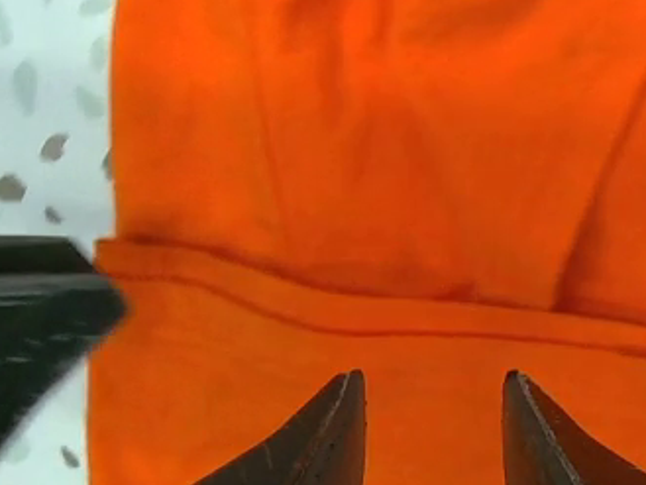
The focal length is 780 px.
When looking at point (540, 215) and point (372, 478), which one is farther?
point (372, 478)

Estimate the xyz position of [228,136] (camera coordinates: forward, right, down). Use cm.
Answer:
(26.5, -3.0, -3.5)

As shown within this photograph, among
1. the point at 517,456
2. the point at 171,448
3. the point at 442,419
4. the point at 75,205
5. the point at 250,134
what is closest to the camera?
the point at 517,456

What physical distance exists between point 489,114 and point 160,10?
11.9 cm

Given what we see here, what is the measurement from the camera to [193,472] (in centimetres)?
27.8

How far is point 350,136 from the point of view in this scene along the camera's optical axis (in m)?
0.243

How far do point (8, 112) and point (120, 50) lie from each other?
0.215ft

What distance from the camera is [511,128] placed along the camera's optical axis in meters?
0.220

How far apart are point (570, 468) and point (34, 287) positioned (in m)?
0.132

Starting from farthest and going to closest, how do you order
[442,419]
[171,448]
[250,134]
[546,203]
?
[171,448] > [250,134] > [442,419] > [546,203]

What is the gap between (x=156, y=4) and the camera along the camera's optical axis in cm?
27.2

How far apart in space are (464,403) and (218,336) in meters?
0.090

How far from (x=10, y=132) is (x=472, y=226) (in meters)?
0.190

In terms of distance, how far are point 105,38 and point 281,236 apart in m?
0.102

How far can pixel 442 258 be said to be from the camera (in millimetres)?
232

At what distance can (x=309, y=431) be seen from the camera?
0.112m

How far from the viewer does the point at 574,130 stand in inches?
8.40

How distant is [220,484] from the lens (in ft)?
0.304

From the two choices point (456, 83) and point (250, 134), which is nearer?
point (456, 83)

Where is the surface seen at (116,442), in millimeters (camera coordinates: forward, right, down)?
(290, -75, 73)

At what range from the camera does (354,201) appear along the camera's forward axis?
24.4cm

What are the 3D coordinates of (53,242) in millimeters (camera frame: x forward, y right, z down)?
(200, -65, 0)

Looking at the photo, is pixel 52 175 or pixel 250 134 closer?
pixel 250 134
